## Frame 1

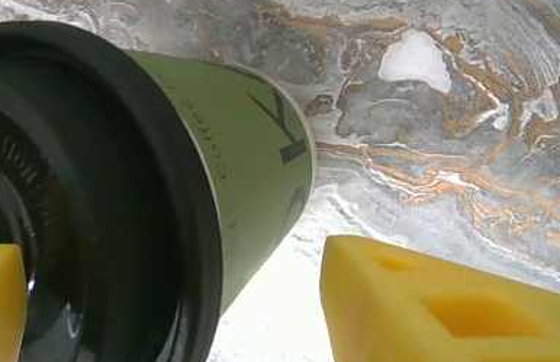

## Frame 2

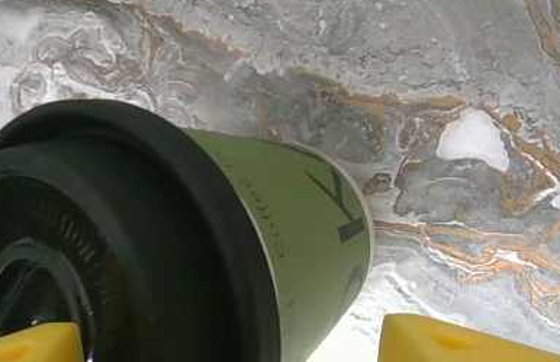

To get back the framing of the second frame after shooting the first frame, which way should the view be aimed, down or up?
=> Up.
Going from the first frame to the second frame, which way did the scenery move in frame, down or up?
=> Down.
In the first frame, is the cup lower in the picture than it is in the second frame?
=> No.
